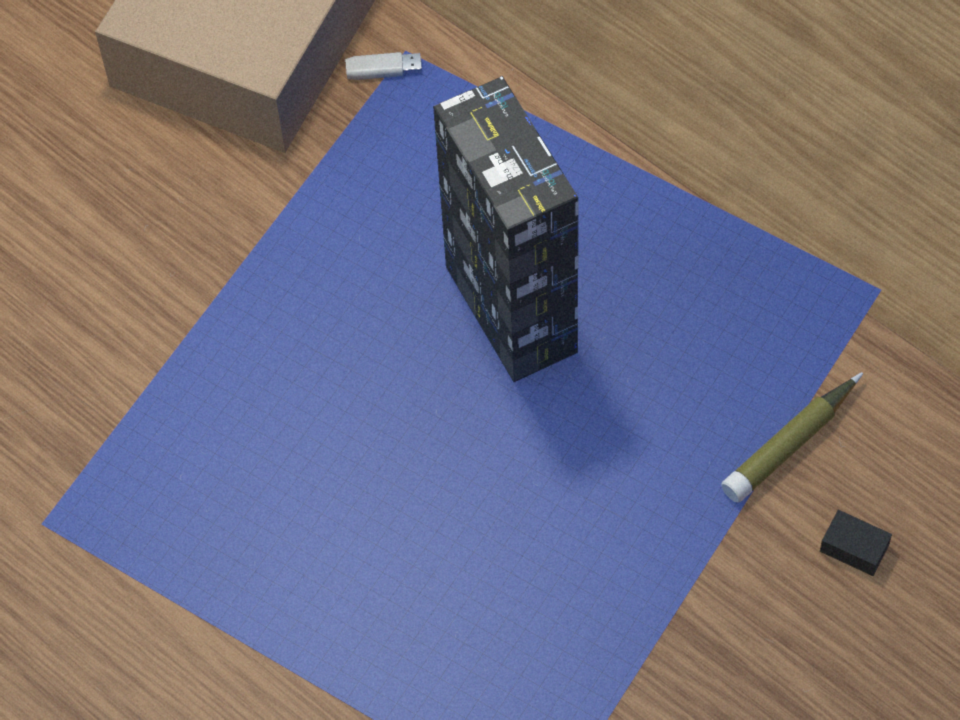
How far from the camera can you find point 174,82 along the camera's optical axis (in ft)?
5.50

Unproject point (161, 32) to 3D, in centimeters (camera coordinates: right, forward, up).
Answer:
(-19.8, 166.5, 20.3)

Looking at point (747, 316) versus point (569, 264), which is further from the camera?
point (747, 316)

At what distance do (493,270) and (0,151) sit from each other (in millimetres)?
365

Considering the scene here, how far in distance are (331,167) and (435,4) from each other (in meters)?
0.85

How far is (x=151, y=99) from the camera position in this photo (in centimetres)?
170.9

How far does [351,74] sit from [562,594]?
382 millimetres

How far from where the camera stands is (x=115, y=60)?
168.7cm

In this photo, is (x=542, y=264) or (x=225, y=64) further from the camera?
(x=225, y=64)

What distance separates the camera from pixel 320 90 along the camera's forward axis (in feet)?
5.61

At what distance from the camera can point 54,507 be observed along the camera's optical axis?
157.7cm

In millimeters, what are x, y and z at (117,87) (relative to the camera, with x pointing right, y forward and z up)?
(-232, 1716, 174)

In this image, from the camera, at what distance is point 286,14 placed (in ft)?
5.47

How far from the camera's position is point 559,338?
1588 millimetres

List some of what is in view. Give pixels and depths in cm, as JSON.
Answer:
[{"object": "block", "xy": [855, 542], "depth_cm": 153.4}, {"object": "marker", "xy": [786, 442], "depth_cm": 156.6}]

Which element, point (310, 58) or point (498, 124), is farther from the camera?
point (310, 58)

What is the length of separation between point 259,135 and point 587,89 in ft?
2.67

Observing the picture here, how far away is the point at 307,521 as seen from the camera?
5.143 ft
